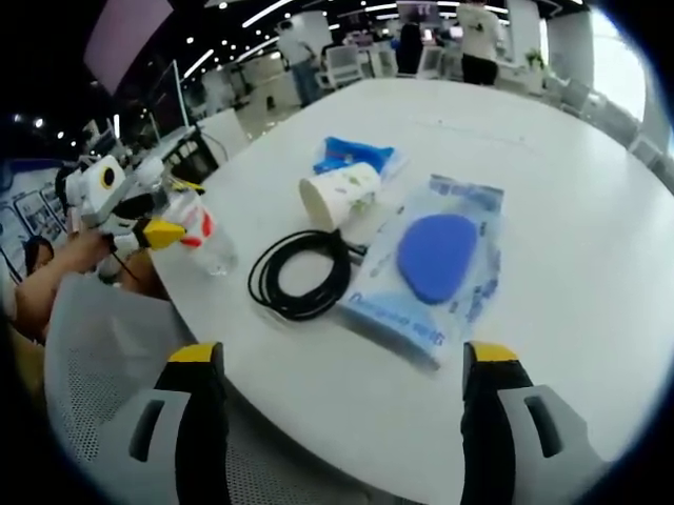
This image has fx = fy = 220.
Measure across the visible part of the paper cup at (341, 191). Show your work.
Real size ~ 5.5 cm
Edge pixels: (335, 171), (349, 217)
Apparent size = sqrt((349 - 335)**2 + (217 - 171)**2) = 48 px
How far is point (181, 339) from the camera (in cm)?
22.1
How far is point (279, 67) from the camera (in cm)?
321.7
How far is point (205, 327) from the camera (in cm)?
22.5
